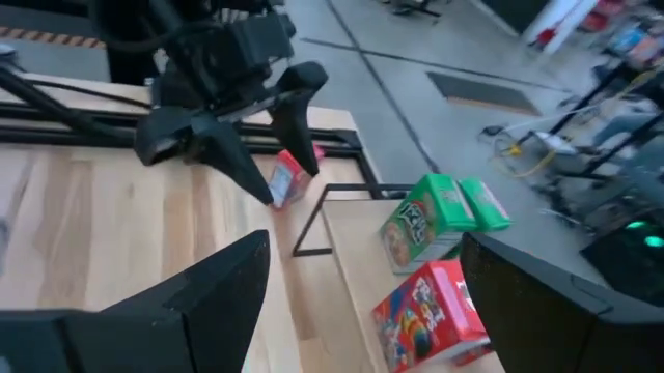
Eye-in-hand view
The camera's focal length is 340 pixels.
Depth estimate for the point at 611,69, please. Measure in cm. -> Depth: 272.2cm.
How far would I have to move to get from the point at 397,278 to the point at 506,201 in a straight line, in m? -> About 2.389m apart.
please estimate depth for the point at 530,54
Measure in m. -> It's 5.211m away.
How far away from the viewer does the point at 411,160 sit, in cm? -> 241.3cm from the camera.
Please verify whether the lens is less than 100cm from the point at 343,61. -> no
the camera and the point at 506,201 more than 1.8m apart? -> yes
